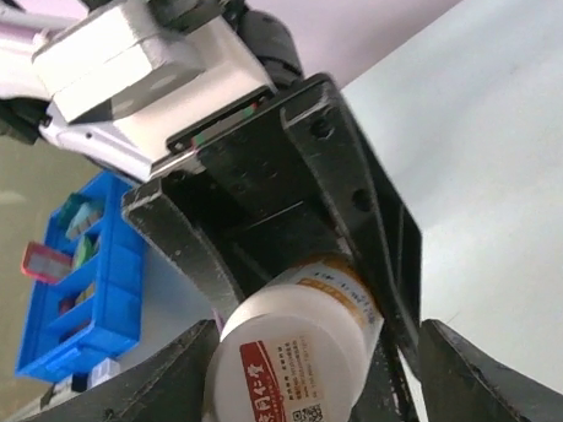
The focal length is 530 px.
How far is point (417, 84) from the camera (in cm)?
67.9
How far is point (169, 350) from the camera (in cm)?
11.8
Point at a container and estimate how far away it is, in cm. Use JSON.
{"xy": [92, 299], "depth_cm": 81.6}
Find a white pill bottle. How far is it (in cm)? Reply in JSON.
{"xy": [287, 371], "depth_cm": 13.8}
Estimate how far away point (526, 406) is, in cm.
8.3
